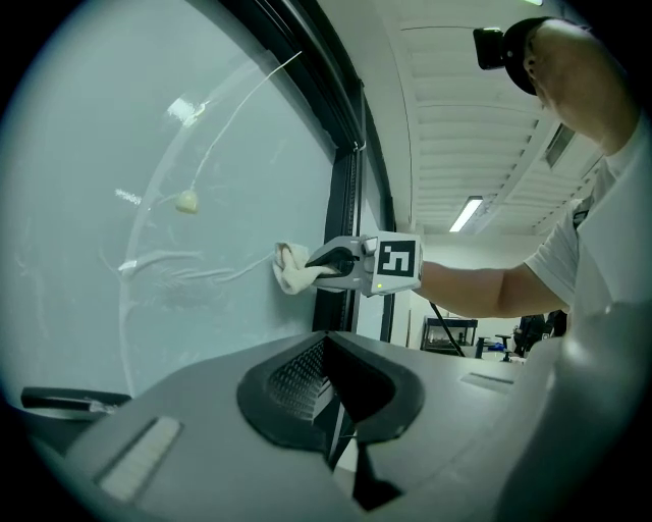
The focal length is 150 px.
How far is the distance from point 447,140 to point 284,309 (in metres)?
2.103

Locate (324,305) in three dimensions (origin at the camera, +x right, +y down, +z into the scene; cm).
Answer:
(-0.7, 12.9, 41.6)

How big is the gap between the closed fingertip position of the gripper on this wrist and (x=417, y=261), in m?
0.143

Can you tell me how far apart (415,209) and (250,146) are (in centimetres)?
267.5

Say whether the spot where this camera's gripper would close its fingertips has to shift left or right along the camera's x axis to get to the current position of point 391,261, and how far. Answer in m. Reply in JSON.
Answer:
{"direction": "right", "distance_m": 0.082}

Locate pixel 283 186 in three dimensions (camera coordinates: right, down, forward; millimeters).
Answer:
(-94, -158, 309)

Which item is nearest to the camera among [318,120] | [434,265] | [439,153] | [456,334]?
[434,265]

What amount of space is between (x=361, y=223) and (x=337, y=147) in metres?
0.336

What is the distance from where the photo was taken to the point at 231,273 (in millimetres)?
213

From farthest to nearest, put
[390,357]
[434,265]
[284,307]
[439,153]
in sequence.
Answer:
1. [439,153]
2. [284,307]
3. [434,265]
4. [390,357]

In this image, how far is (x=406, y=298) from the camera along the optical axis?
2.526 metres

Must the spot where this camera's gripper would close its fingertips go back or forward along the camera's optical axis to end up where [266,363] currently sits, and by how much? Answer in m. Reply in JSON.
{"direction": "back", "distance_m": 0.046}

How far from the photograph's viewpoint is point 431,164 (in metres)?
1.517

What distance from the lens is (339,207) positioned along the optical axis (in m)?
0.470

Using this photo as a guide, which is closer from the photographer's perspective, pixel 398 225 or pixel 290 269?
pixel 290 269

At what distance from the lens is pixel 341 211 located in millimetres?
464

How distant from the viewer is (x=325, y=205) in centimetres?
47.5

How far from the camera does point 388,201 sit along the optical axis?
7.111ft

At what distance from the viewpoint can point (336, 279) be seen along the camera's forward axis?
26.5cm

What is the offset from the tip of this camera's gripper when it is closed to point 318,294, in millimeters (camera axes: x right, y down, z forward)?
(-32, 47, 319)

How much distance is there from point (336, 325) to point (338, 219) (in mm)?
309

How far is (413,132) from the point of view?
42.22 inches

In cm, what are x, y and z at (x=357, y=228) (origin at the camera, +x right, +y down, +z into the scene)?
(9.3, -9.3, 46.4)

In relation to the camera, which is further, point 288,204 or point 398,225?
point 398,225

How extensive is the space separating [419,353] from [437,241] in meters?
3.544

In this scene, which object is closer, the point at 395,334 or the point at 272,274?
the point at 272,274

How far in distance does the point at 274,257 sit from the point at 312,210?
0.187 meters
